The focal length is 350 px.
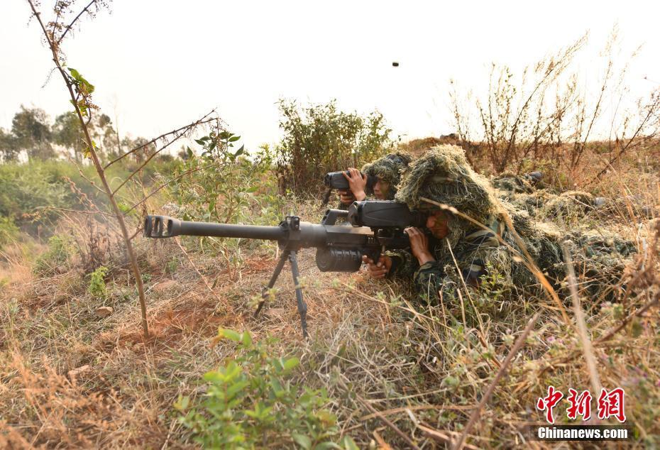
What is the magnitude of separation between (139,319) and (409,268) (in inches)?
84.3

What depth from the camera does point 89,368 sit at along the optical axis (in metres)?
2.12

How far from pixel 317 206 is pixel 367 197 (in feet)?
5.80

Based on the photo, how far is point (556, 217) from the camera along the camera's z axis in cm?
338

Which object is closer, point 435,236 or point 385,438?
point 385,438

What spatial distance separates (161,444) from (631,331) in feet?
6.05

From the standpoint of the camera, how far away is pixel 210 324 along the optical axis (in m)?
2.48

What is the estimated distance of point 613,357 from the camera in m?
1.23

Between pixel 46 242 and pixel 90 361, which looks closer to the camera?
pixel 90 361

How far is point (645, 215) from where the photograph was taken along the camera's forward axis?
2.58m

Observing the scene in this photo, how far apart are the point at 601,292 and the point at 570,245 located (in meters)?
0.42

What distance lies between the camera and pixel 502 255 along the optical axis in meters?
2.19

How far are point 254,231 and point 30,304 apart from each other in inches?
107

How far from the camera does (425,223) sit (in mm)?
2545

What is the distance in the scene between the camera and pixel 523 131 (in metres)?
5.39

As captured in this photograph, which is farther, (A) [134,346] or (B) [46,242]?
(B) [46,242]

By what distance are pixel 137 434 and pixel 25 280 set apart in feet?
11.2

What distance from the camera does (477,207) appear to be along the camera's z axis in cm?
220

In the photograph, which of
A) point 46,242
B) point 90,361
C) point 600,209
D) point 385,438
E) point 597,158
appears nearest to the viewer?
point 385,438

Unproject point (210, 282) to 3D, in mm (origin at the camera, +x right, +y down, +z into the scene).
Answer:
(-1101, 533, 3189)

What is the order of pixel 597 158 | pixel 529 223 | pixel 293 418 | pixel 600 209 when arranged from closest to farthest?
pixel 293 418
pixel 529 223
pixel 600 209
pixel 597 158

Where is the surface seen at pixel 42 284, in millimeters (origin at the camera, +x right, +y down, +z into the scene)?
(-2997, 619, 3615)

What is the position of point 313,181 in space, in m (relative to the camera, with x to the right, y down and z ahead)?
(-0.30, -0.80, 6.31)
